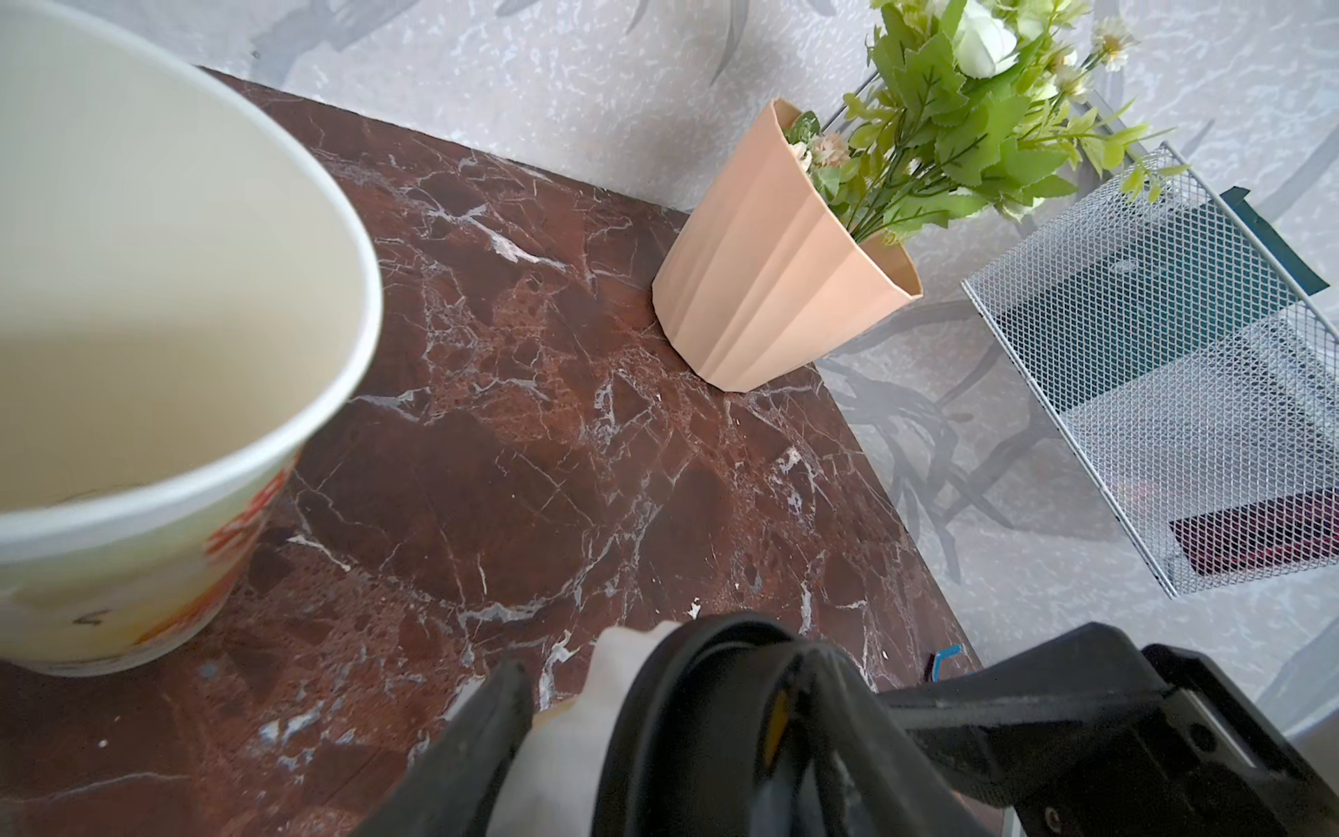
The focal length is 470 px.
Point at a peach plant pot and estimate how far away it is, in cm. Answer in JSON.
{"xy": [769, 286], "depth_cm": 36.7}
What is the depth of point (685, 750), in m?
0.083
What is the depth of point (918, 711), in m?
0.124
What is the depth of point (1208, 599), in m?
0.500
